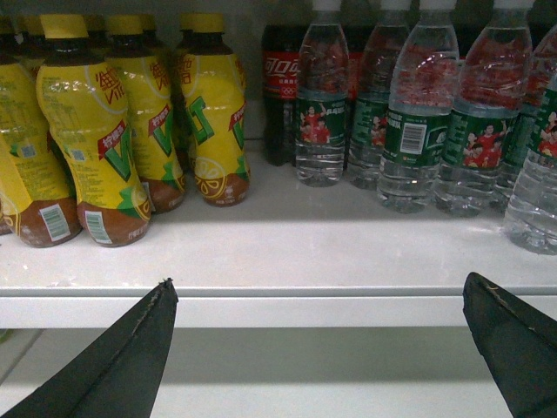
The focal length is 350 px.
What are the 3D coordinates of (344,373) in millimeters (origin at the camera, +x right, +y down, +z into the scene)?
(85, 227, 507)

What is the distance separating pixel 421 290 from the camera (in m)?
0.303

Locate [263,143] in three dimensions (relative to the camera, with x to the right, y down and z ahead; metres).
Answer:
(-0.036, -0.118, 0.555)

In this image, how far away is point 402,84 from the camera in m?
0.344

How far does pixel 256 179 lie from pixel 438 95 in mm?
250

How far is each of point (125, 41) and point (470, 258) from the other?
391 mm

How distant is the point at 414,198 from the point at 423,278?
114 millimetres

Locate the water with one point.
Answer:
(534,192)

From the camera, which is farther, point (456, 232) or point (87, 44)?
point (456, 232)

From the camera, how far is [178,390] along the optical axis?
48.7 centimetres

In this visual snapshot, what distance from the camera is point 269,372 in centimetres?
51.0

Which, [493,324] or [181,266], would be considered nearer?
[493,324]

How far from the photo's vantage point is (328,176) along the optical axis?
458 millimetres

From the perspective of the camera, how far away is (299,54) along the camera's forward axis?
1.313ft

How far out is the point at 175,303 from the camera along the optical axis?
0.105 meters

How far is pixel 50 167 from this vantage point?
32.1cm

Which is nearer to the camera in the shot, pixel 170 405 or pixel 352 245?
pixel 352 245

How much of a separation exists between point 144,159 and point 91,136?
0.079 meters
